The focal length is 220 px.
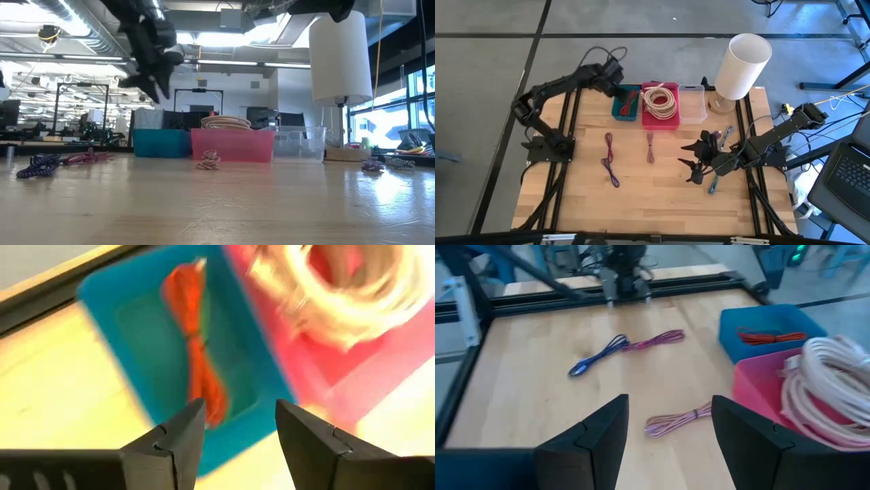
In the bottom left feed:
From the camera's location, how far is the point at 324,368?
0.949 feet

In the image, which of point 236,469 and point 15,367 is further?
point 236,469

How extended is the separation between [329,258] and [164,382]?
25.1 centimetres

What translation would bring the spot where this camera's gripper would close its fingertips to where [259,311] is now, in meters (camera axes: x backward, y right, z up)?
(-0.107, 0.029, 0.077)

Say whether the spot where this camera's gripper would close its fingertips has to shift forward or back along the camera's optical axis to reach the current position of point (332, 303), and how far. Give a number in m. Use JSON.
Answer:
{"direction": "forward", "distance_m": 0.074}

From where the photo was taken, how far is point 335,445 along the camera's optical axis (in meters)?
0.061

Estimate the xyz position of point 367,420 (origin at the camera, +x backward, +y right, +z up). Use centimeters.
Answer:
(-30.9, 21.0, -7.2)

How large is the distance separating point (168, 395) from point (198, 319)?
3.46 inches

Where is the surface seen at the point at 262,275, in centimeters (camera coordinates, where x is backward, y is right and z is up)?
(-18.9, 3.7, 8.1)

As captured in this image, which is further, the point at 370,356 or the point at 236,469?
the point at 370,356

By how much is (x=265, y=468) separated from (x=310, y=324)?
0.180m

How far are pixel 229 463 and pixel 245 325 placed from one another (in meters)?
0.163

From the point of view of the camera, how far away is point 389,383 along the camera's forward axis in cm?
31.8

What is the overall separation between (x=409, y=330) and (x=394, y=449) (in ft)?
0.575

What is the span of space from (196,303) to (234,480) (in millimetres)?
209

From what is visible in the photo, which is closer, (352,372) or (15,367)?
(15,367)

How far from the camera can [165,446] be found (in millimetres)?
61

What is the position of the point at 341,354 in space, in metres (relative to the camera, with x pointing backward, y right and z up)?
(-0.296, 0.165, 0.020)

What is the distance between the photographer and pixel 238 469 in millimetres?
264

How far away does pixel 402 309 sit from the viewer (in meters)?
0.199

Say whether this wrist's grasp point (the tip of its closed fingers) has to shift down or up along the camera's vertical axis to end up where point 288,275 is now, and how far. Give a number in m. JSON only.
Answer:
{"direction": "up", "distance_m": 0.100}

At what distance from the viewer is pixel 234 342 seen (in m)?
0.251

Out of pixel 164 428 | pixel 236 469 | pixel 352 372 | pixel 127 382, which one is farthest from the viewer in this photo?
pixel 352 372

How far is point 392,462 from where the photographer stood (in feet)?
0.136

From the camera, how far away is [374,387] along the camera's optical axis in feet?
1.021

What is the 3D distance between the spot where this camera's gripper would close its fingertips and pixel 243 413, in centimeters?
14.7

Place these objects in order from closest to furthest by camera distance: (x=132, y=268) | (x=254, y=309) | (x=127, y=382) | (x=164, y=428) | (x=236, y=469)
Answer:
(x=164, y=428) → (x=132, y=268) → (x=254, y=309) → (x=127, y=382) → (x=236, y=469)
